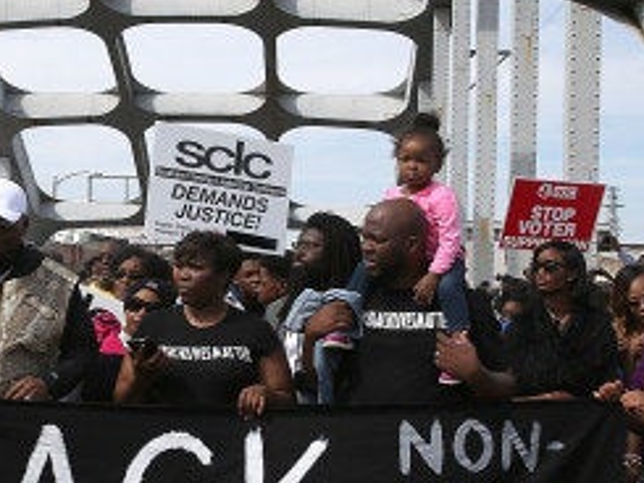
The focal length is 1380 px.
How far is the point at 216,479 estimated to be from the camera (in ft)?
14.9

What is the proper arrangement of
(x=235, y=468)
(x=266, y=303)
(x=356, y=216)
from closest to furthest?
(x=235, y=468)
(x=266, y=303)
(x=356, y=216)

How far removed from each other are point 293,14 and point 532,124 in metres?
22.4

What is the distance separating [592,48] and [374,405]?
12.3 meters

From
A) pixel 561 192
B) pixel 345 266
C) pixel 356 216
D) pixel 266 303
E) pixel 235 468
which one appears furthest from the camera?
pixel 356 216

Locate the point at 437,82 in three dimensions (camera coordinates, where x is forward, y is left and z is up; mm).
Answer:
(30432, -2428, 3392)

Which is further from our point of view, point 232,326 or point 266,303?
point 266,303

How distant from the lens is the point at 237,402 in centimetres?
479

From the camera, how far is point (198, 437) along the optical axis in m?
4.55

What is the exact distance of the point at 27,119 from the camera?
44.6m

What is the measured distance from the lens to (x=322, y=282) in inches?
248

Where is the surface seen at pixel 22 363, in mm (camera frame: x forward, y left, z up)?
(4932, 1086, -443)

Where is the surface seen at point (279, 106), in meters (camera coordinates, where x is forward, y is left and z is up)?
(47.29, 1.45, 4.58)

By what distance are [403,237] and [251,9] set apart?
34.7 m

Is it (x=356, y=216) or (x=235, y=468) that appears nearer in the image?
(x=235, y=468)

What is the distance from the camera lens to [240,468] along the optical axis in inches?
180

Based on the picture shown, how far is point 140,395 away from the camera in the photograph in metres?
4.95

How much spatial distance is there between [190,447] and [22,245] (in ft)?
3.61

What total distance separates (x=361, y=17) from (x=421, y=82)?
16.8 ft

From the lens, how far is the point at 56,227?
50.1m

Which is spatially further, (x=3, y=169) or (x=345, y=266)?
(x=3, y=169)

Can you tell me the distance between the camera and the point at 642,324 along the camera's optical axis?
803 centimetres

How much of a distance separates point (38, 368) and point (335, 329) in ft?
3.59
